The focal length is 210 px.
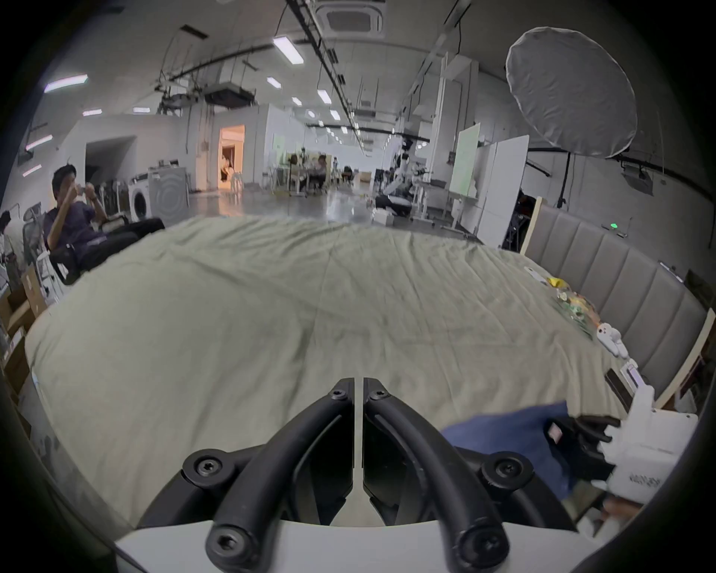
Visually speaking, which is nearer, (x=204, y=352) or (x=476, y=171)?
(x=204, y=352)

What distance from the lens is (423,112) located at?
514.1 cm

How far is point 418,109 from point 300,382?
7.888 metres

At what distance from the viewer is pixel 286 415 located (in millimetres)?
204

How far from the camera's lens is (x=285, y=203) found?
411.3 cm

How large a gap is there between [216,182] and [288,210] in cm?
438.3

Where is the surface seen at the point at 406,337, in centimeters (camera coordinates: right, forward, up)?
(8.2, 35.1, -8.5)

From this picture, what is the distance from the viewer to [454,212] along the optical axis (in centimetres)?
430.6

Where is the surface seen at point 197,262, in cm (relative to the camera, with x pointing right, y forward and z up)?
(-44.5, 47.5, 6.9)

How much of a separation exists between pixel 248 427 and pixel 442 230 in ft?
12.958

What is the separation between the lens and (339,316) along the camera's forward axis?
37.7 cm

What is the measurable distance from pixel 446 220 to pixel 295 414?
486.3 cm

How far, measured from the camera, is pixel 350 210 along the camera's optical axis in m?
3.914

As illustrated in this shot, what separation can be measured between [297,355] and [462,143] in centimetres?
487.2

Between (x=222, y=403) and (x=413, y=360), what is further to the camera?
(x=413, y=360)

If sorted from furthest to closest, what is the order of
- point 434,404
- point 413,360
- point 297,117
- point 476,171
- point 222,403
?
point 297,117, point 476,171, point 413,360, point 434,404, point 222,403

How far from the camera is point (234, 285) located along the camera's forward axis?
40.8 centimetres

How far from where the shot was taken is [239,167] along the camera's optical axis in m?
5.465

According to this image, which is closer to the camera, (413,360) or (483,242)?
(413,360)

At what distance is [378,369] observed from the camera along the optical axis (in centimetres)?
28.5

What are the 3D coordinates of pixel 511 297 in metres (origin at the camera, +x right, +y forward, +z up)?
(0.464, 0.539, -0.032)

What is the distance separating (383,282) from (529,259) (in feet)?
3.458

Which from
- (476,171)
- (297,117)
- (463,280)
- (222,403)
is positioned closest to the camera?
(222,403)
